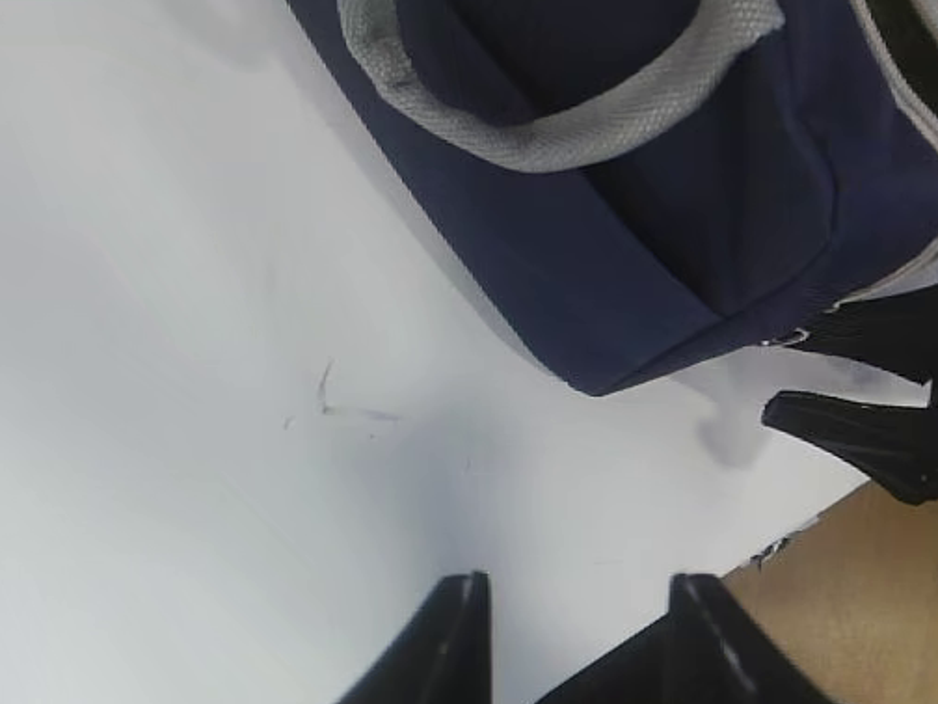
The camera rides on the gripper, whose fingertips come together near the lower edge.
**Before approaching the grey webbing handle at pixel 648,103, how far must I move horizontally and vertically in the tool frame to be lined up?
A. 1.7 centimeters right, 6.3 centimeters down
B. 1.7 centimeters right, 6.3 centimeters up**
B

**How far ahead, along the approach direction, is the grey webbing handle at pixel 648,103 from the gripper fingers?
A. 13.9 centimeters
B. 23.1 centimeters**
A

